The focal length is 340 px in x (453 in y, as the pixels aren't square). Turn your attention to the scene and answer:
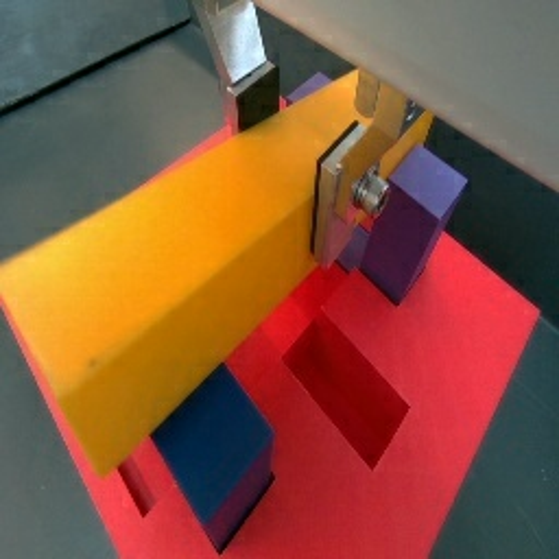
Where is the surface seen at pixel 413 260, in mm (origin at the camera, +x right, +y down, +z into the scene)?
(74, -7, 179)

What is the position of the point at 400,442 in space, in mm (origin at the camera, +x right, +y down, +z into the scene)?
(63, 60, 167)

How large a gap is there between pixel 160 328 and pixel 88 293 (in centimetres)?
1.9

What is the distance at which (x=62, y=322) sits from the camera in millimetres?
78

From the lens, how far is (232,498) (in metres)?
0.112

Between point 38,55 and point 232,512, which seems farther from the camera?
point 38,55

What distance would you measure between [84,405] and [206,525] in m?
0.050

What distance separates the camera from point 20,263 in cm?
8.5

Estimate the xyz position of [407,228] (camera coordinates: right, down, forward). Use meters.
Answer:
(0.068, -0.020, 0.174)

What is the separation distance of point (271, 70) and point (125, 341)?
94 mm

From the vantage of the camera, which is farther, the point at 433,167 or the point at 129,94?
the point at 129,94

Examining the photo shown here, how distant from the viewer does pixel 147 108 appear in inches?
14.19

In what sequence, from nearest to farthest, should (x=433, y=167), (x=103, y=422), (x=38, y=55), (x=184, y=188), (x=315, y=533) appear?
(x=103, y=422)
(x=184, y=188)
(x=315, y=533)
(x=433, y=167)
(x=38, y=55)

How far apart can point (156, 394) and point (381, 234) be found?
0.451ft

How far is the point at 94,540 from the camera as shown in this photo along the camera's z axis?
0.616 feet

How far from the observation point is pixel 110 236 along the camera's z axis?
0.094 metres

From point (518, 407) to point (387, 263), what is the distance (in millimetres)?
136

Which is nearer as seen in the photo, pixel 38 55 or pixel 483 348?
pixel 483 348

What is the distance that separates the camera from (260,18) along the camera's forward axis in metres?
0.363

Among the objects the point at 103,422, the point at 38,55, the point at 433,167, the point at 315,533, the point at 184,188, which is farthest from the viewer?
the point at 38,55

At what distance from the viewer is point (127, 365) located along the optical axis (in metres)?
0.081

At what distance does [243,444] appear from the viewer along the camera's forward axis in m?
0.111
